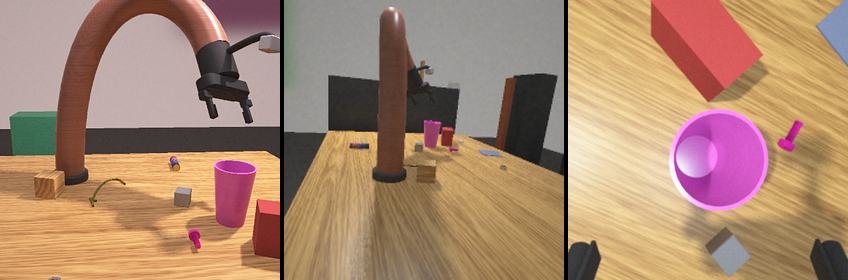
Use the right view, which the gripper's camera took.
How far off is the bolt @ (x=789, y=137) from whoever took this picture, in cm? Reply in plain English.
Looking through the camera, the bolt @ (x=789, y=137) is about 32.0 cm away.
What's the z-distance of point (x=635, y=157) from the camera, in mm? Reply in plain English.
Point (x=635, y=157) lies at roughly 296 mm from the camera.
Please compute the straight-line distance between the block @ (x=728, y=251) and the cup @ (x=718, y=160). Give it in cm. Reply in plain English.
Measured in 3D, the distance from the block @ (x=728, y=251) to the cup @ (x=718, y=160) is 9.5 cm.
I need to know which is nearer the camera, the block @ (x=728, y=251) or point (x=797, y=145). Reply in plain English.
Depth-wise, of the block @ (x=728, y=251) and point (x=797, y=145), the nearer is the block @ (x=728, y=251).
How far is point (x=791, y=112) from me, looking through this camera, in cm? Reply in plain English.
From the viewpoint of this photo, point (x=791, y=112) is 33.5 cm away.
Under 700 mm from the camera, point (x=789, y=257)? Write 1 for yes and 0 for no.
1
